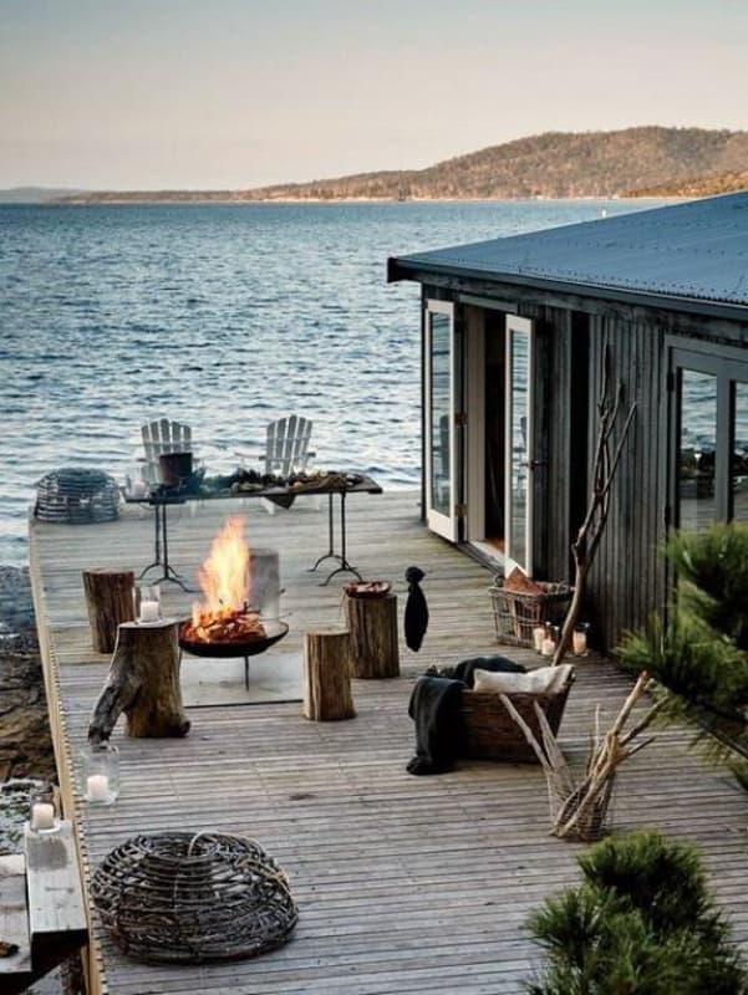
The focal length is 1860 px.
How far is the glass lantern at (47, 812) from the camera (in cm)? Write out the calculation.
Edges: (49, 786), (44, 833)
True span ≈ 20.0 cm
Apparent span = sqrt((49 - 44)^2 + (833 - 786)^2) = 47 px
Distance = focal length * true span / apparent span = 1860 * 20.0 / 47 = 791.5 cm
